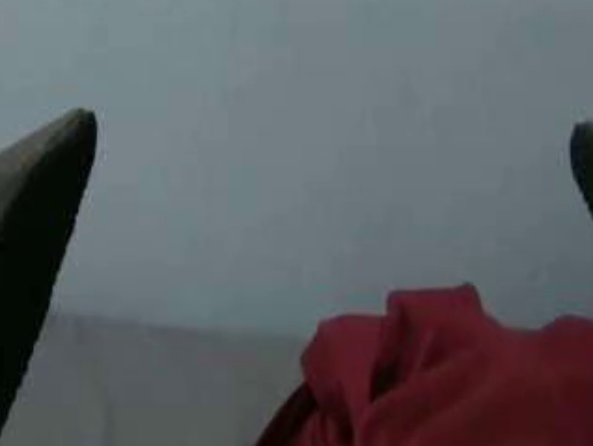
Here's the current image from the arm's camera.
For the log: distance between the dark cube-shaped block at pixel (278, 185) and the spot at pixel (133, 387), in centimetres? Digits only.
no dark cube-shaped block in view
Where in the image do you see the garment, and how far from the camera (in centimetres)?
(476, 433), 46.7 centimeters
